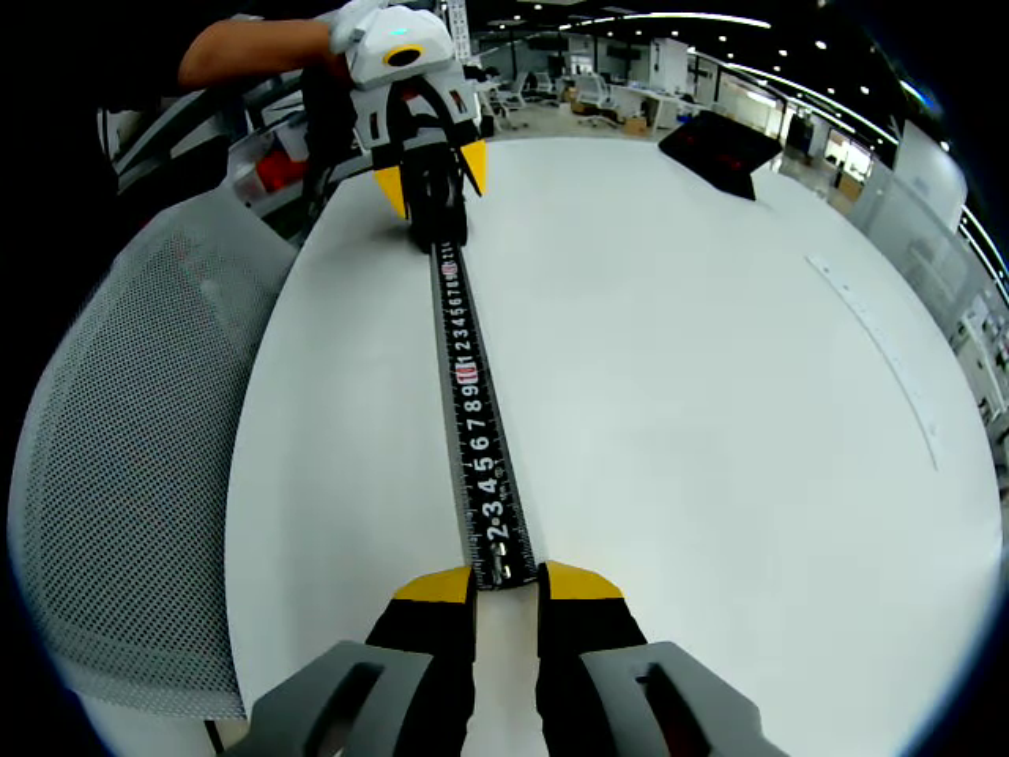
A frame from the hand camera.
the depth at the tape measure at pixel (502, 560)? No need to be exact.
~12 cm.
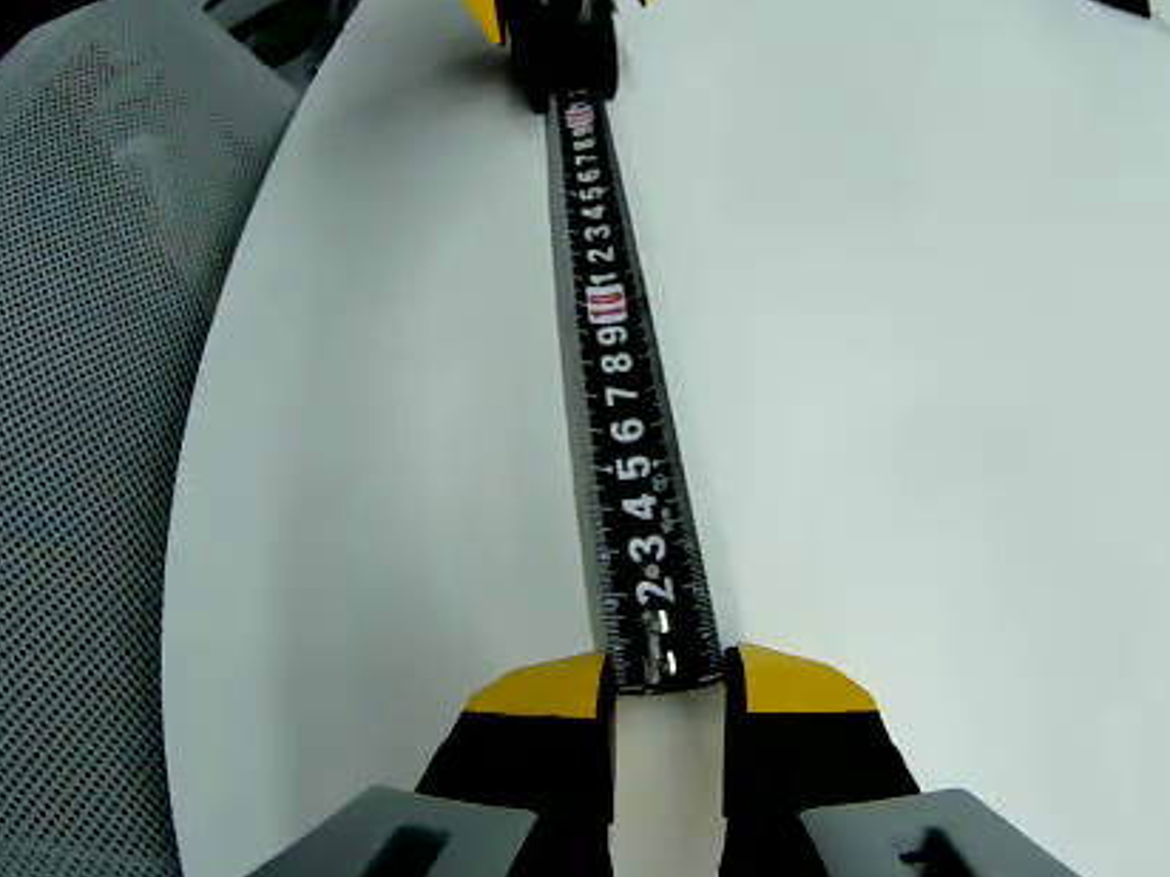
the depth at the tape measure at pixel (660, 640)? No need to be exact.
~12 cm.
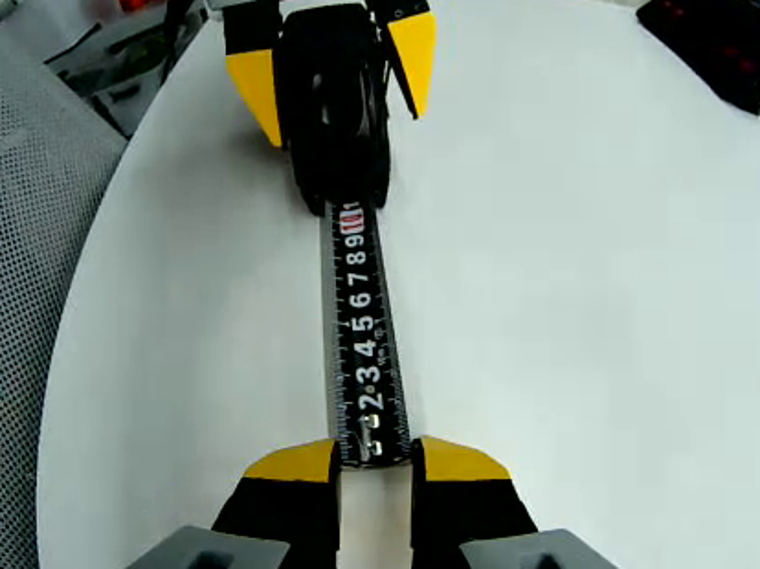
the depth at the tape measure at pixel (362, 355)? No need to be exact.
~14 cm.
